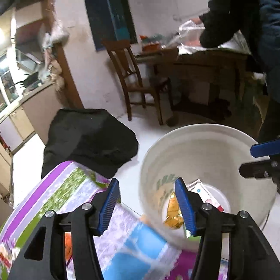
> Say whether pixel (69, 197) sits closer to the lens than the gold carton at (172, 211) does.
yes
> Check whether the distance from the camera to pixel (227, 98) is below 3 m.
yes
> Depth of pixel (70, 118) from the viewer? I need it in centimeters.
It's 109.0 cm away.
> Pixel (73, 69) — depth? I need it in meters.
Pixel (73, 69) sits about 1.009 m away.
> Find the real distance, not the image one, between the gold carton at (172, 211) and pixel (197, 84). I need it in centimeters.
102.6 cm or so.
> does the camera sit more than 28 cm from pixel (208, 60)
yes
